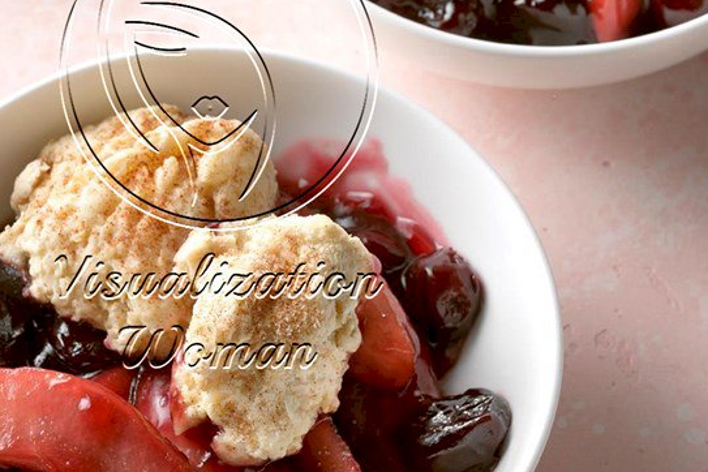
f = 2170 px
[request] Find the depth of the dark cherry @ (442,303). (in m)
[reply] 0.415 metres from the camera.
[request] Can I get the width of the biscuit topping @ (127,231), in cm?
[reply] 5.1 centimetres wide.
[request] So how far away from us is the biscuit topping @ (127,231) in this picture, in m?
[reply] It's roughly 0.404 metres from the lens.
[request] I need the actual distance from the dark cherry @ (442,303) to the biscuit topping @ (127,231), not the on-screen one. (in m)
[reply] Around 0.062 metres, point to point.
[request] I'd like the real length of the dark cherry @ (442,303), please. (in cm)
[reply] 2.3 centimetres end to end.
